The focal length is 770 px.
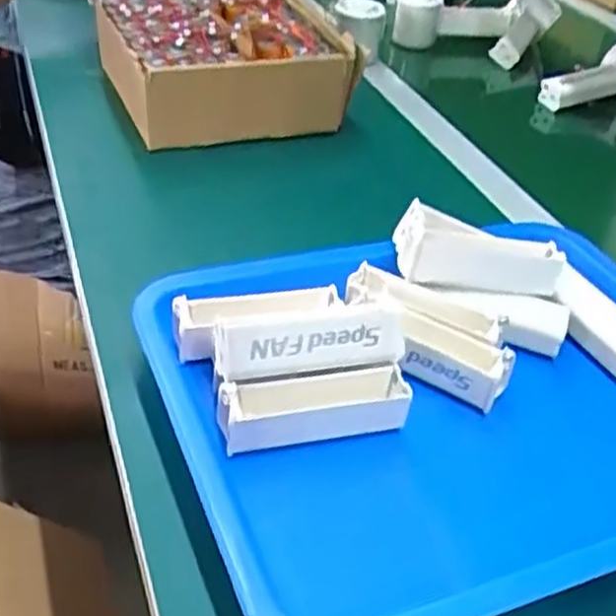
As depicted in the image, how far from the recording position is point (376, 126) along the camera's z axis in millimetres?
776

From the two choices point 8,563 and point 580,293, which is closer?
point 580,293

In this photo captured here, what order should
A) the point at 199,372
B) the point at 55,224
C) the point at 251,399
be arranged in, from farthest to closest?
1. the point at 55,224
2. the point at 199,372
3. the point at 251,399

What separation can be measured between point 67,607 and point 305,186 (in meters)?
0.493

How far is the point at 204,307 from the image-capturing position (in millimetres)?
468

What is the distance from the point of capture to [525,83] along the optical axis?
1.085m

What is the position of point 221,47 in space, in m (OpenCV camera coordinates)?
(-0.079, -0.236, 0.704)

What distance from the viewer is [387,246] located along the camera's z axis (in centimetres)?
53.6

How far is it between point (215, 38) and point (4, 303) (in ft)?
2.048

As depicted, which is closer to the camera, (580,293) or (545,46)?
(580,293)

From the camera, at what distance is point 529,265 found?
20.12 inches

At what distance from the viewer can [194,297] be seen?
473 mm

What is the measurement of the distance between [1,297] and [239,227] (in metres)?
0.514

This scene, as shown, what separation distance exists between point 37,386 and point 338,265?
92.2cm

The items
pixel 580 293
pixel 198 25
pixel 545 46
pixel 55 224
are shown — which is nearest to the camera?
pixel 580 293

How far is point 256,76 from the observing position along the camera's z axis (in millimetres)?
696

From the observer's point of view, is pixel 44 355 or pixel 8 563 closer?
pixel 8 563

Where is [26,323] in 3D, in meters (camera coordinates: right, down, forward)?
(-0.432, 0.024, 1.180)

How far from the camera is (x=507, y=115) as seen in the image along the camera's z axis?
1.112 meters

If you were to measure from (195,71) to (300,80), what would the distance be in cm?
10.1

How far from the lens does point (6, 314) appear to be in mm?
1177

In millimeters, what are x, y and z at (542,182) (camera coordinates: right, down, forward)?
(368, -196, 1214)

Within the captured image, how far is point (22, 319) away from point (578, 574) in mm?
1008
